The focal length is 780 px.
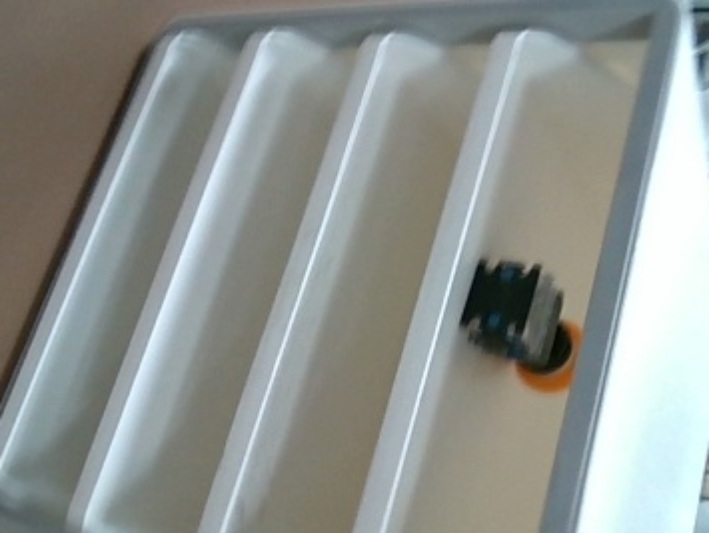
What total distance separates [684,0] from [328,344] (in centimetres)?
19.8

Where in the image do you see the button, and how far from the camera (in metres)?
[514,320], 0.313 metres

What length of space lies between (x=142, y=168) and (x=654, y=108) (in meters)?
0.26

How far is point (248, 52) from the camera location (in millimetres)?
386

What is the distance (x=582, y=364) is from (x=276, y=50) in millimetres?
226

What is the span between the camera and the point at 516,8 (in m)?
0.33

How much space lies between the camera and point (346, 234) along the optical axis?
1.130 ft

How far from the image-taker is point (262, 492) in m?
0.31

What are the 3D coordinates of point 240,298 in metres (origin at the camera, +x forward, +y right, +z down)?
(0.376, -0.055, 0.015)

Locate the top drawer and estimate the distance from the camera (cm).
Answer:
(542, 124), 34.0 cm

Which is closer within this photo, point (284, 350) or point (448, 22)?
point (284, 350)

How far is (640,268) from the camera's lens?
274 mm

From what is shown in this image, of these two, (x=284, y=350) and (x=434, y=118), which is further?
(x=434, y=118)

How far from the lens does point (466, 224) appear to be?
11.81 inches

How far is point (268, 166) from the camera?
39.5 centimetres

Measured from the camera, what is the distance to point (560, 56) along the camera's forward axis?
0.33 metres

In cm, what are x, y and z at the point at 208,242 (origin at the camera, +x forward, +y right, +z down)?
(37.5, -7.0, -1.2)

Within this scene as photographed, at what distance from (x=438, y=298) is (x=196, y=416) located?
139 millimetres

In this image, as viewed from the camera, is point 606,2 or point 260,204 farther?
point 260,204
